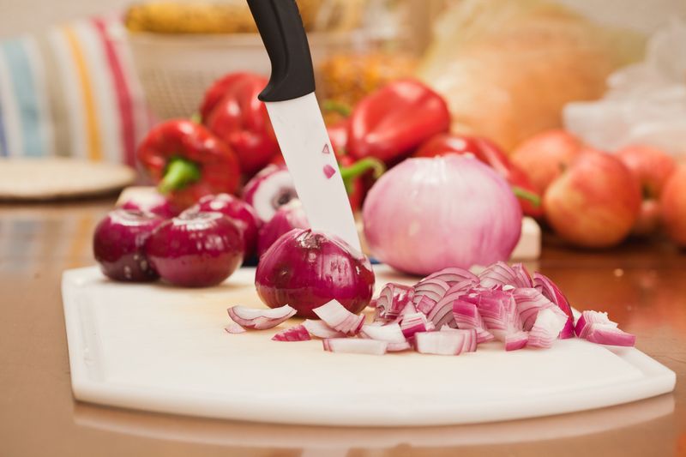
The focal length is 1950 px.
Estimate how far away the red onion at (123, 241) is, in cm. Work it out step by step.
Edges: (127, 209), (127, 282)
True span ≈ 4.3 cm
Apparent span = 282 − 209 = 73 px
Depth = focal length × true span / apparent span = 1950 × 4.3 / 73 = 114.9 cm
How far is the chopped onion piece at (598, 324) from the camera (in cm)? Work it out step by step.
Edges: (575, 324), (621, 332)
True span ≈ 2.5 cm
Apparent span = √((621 − 575)² + (332 − 324)²) = 47 px
Depth = focal length × true span / apparent span = 1950 × 2.5 / 47 = 103.7 cm
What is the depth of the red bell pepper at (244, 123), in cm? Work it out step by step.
Edges: (247, 72), (247, 175)
True span ≈ 7.8 cm
Apparent span = 175 − 72 = 103 px
Depth = focal length × true span / apparent span = 1950 × 7.8 / 103 = 147.7 cm
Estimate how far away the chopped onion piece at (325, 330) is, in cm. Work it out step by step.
Edges: (301, 323), (344, 334)
True span ≈ 2.3 cm
Apparent span = √((344 − 301)² + (334 − 323)²) = 44 px
Depth = focal length × true span / apparent span = 1950 × 2.3 / 44 = 101.9 cm
